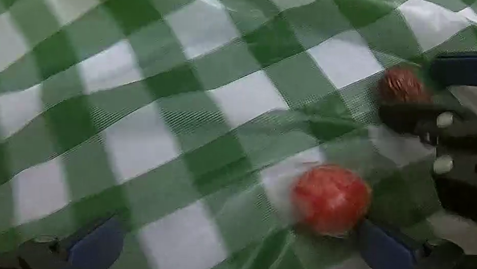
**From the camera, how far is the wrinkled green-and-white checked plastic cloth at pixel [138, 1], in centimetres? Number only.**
20.5

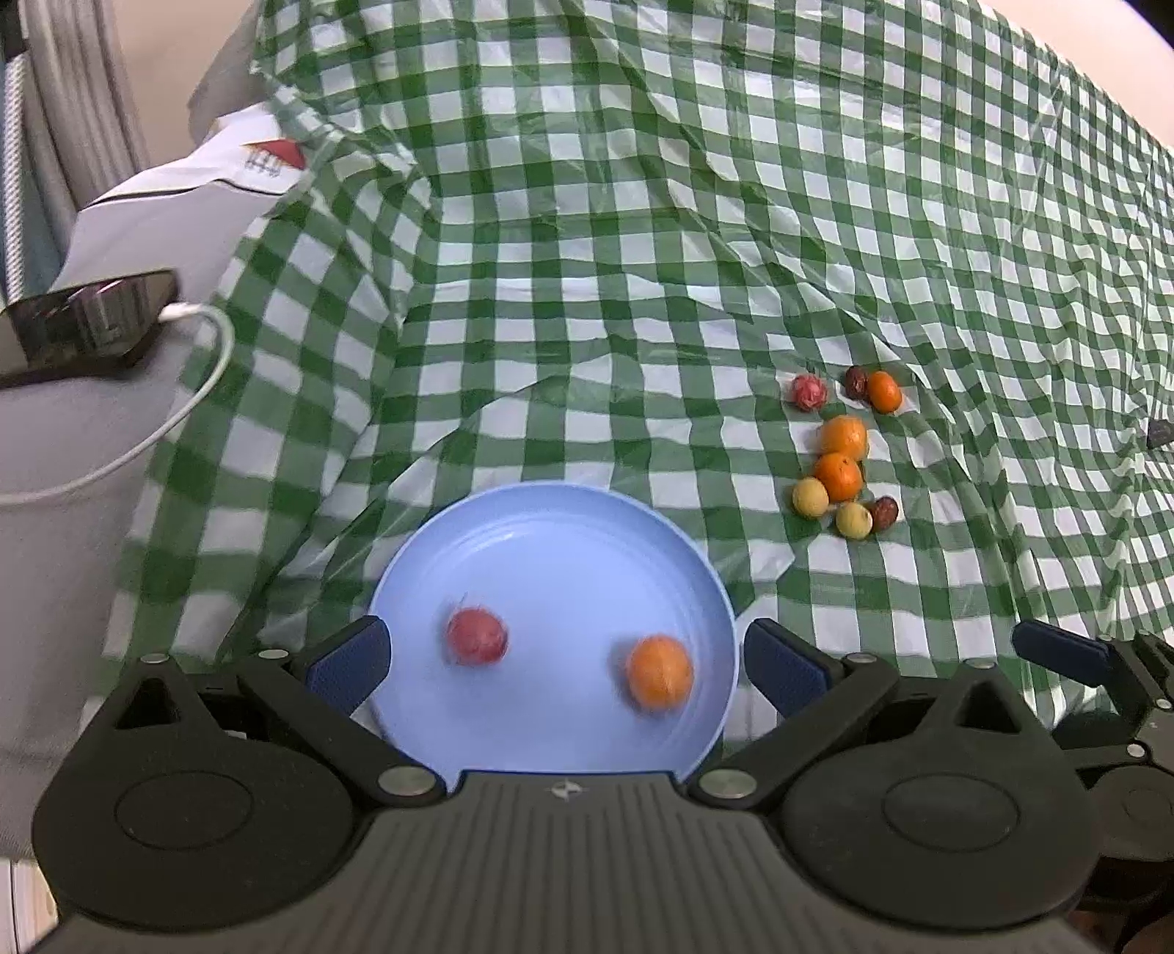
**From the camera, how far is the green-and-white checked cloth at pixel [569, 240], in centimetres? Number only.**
50.9

